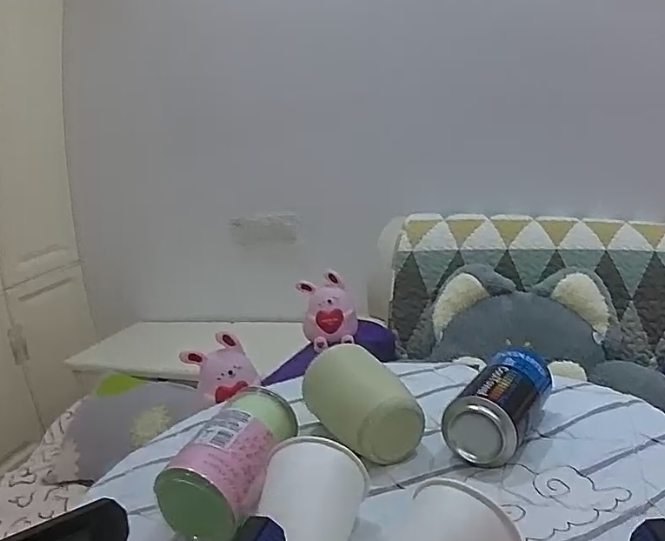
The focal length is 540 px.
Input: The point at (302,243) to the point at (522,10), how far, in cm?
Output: Around 86.9 centimeters, point to point.
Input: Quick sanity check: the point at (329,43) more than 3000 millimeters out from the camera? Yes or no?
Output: no
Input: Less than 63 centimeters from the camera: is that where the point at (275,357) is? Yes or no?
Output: no
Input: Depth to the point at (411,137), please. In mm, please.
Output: 1347 millimeters from the camera.
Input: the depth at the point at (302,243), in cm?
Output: Maybe 156.4 centimeters.
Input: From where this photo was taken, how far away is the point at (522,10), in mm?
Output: I'd say 1139 millimeters.
